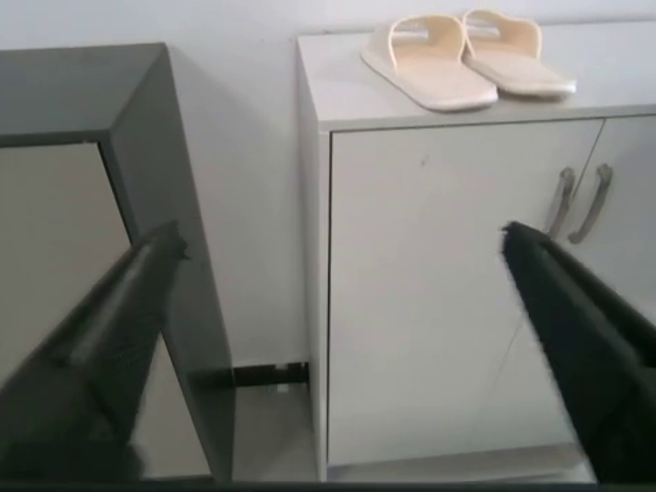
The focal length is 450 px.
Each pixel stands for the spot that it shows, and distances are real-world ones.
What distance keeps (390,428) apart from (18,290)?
0.508m

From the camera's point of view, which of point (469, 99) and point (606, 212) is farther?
point (606, 212)

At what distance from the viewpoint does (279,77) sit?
574 millimetres

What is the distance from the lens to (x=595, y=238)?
460 millimetres

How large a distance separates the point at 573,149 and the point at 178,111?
0.447 meters

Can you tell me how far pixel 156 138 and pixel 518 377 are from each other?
539mm

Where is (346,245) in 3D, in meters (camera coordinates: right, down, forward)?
(0.016, 0.000, 0.421)

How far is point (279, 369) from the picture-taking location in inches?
36.79

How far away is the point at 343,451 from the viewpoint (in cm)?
68.6

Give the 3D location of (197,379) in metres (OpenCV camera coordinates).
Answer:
(-0.171, 0.174, 0.575)

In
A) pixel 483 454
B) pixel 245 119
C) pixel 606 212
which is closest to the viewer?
pixel 606 212

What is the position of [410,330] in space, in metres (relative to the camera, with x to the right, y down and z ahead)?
(0.093, 0.096, 0.513)

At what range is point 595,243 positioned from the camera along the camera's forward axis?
0.464m

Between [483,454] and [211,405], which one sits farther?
[483,454]

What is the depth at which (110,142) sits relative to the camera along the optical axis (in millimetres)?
329

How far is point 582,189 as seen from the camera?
0.420m

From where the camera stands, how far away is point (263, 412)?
0.907 metres

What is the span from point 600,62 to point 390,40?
226mm

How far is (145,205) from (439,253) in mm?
282

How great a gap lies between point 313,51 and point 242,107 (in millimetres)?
141

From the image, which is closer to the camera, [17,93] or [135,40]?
[17,93]

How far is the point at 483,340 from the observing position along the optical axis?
0.545 metres

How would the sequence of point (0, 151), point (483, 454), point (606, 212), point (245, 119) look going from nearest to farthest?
1. point (0, 151)
2. point (606, 212)
3. point (245, 119)
4. point (483, 454)
